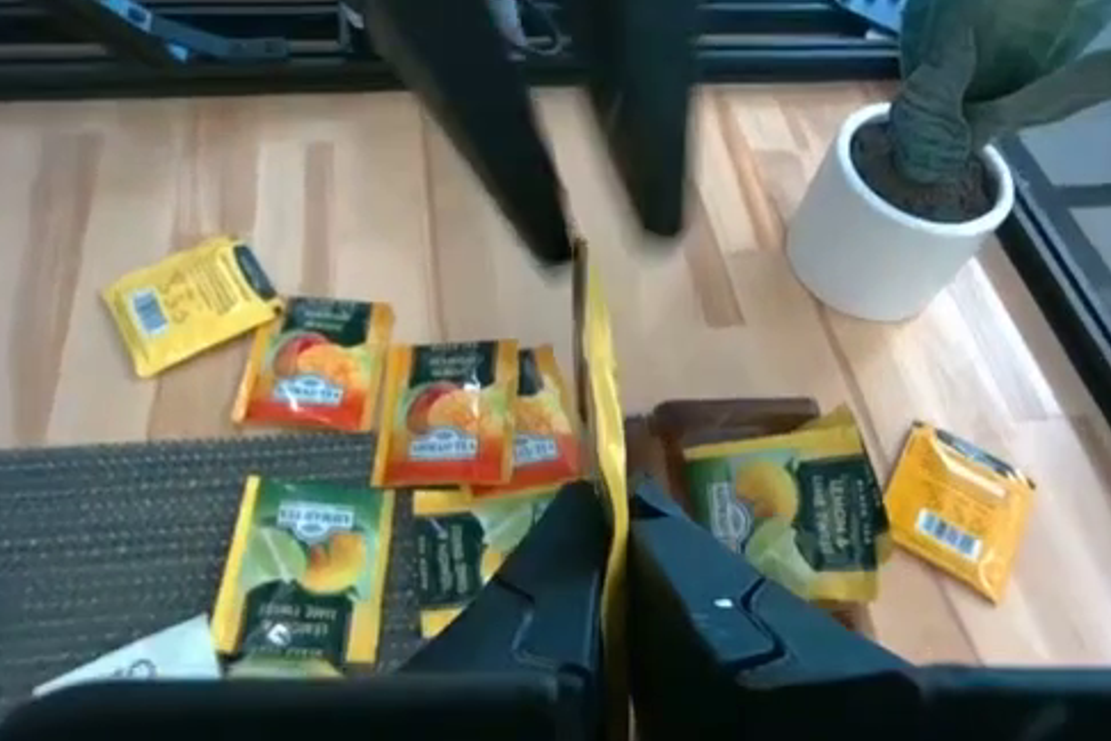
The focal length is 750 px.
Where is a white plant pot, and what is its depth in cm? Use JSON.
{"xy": [894, 220], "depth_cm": 35.9}
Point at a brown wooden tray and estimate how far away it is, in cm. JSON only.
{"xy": [728, 426], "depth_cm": 31.2}
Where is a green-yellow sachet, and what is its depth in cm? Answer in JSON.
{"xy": [792, 518], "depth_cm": 29.4}
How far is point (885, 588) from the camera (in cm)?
33.9
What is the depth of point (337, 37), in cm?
47.4
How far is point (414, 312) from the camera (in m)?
0.392
